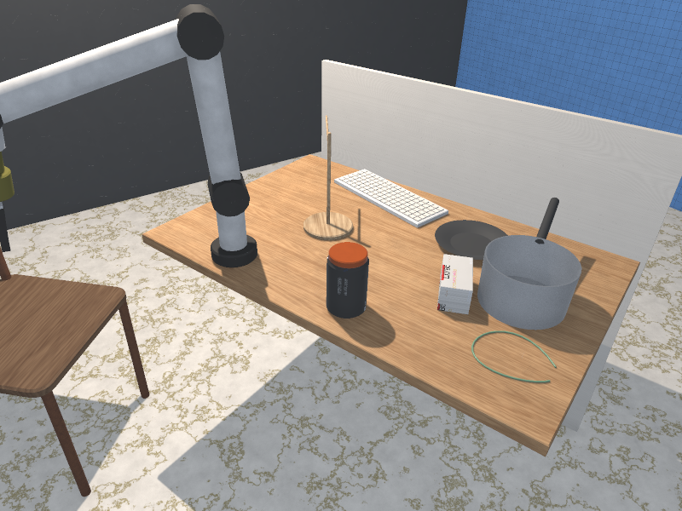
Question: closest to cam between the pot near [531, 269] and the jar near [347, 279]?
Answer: That's the jar.

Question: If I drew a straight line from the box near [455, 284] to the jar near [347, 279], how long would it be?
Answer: Roughly 0.24 metres.

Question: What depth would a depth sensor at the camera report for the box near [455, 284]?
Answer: 1.15 metres from the camera.

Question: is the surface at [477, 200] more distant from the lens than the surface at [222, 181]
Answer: Yes.

